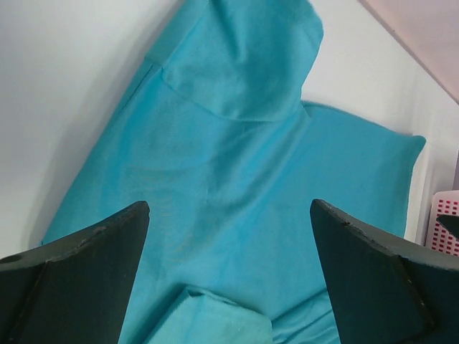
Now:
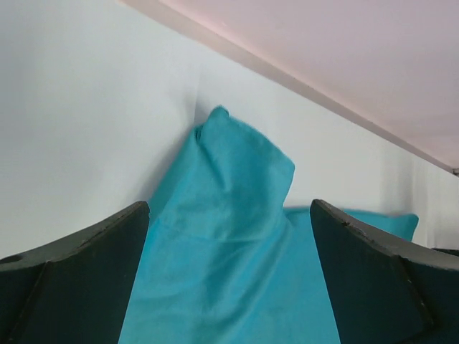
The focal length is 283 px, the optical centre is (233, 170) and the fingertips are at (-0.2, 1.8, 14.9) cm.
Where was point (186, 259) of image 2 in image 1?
[191, 132]
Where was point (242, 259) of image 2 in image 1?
[254, 141]
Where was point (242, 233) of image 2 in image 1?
[255, 113]
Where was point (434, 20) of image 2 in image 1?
out of view
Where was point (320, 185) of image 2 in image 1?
[337, 83]
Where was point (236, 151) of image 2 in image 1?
[255, 7]
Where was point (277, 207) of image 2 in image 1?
[297, 84]
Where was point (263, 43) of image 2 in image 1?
out of view
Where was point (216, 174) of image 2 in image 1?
[230, 36]
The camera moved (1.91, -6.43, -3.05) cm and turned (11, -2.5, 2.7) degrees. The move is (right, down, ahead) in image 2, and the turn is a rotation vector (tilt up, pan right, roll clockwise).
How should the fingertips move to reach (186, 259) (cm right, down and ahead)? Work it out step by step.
Match in image 1: (191, 132)
Lens distortion: small
Without the rotation = (191, 132) rotated by (-11, 2.5, -2.7) degrees = (203, 188)
Shift in y = 188 - 259 = -71 px
Pixels from centre = 188 - 170 = 18 px
Depth = (focal length * move down - pixels from centre * move ahead) / shift = (283 * (-6.43) - 18 * (-3.05)) / (-71) = (-1819.69 - (-54.9)) / (-71) = -1764.79 / (-71) = 24.9 cm
Right of the camera = (x - centre x) * depth / focal length = (186 - 233) * 24.9 / 283 = -4.1 cm
Down from the camera = (y - centre y) * depth / focal length = (259 - 170) * 24.9 / 283 = 7.8 cm
From the fingertips = (right, down, depth) - fingertips = (-4.1, 7.8, 24.9) - (-0.2, 1.8, 14.9) = (-3.9, 6.0, 10.0) cm
Between the fingers? no
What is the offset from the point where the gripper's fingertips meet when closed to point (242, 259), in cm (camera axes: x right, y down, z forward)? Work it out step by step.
Match in image 1: (254, 141)
Lens distortion: small
Without the rotation = (254, 141) rotated by (-11, 2.5, -2.7) degrees = (266, 194)
Shift in y = 194 - 259 = -65 px
Pixels from centre = 194 - 170 = 24 px
Depth = (focal length * move down - pixels from centre * move ahead) / shift = (283 * (-6.43) - 24 * (-3.05)) / (-65) = (-1819.69 - (-73.2)) / (-65) = -1746.49 / (-65) = 26.9 cm
Right of the camera = (x - centre x) * depth / focal length = (242 - 233) * 26.9 / 283 = 0.9 cm
Down from the camera = (y - centre y) * depth / focal length = (259 - 170) * 26.9 / 283 = 8.5 cm
From the fingertips = (right, down, depth) - fingertips = (0.9, 8.5, 26.9) - (-0.2, 1.8, 14.9) = (1.1, 6.7, 12.0) cm
Between the fingers? no
